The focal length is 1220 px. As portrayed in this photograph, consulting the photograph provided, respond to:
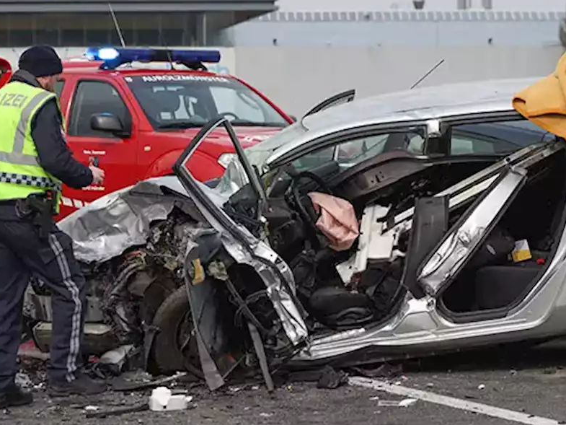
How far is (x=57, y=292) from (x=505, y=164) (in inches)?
99.4

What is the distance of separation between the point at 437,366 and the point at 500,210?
1.03 meters

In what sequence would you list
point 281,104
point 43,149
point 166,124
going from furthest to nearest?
1. point 281,104
2. point 166,124
3. point 43,149

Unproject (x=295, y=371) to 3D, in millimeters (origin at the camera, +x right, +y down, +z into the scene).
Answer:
(68, 880, 6749)

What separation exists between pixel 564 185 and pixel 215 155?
3.35 m

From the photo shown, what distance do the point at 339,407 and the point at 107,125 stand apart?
4.62 m

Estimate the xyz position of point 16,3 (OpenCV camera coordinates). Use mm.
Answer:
(-11244, -8837, 51690)

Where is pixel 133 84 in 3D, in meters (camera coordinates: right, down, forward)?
(-1.32, -1.13, 10.74)

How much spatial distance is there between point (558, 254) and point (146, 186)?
2.32 metres

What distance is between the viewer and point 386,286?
268 inches

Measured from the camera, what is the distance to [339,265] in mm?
6932

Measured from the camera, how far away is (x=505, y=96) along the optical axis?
6.80m

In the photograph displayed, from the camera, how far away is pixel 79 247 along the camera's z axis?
6.96 m

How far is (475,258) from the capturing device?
6807mm

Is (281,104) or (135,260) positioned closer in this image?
(135,260)

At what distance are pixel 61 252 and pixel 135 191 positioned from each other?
0.78 metres

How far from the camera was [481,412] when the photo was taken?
6012mm

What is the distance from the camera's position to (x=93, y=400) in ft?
21.1

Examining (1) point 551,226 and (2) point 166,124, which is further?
(2) point 166,124

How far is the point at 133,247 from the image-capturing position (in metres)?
6.93

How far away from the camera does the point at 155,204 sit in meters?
6.92

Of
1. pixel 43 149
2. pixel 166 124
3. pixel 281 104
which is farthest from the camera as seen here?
pixel 281 104
